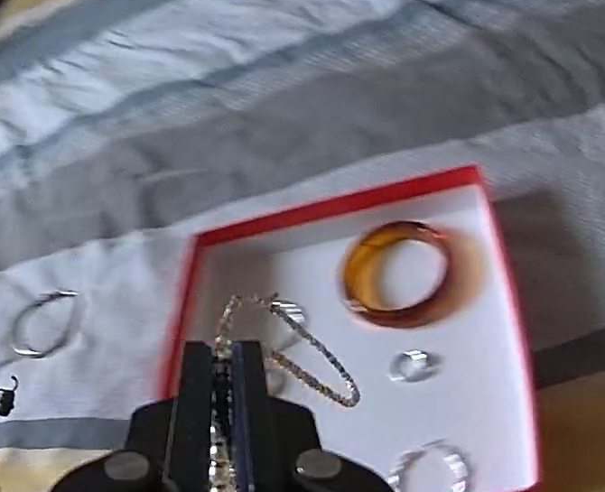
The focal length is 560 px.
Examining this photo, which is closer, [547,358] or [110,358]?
[547,358]

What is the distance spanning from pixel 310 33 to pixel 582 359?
484 millimetres

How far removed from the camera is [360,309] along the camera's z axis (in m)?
0.338

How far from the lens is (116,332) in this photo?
39.9cm

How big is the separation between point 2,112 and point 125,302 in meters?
0.641

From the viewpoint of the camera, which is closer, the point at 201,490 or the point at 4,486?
the point at 201,490

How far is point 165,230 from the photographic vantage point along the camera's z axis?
45.9 cm

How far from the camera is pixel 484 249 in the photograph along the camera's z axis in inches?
13.25

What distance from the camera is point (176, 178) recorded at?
0.505 m

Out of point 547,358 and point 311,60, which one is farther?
point 311,60

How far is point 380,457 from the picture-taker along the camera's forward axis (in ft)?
0.919

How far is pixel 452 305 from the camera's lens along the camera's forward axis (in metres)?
0.323

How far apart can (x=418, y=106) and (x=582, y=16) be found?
8.16 inches

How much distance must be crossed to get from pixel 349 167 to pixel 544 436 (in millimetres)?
253

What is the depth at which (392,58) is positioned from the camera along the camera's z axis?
0.520 metres

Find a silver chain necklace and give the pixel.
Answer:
[302, 345]

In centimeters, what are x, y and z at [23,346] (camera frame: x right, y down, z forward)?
(-23.2, 8.8, 42.0)

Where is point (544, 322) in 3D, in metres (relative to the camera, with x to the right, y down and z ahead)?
(0.138, 0.044, 0.292)
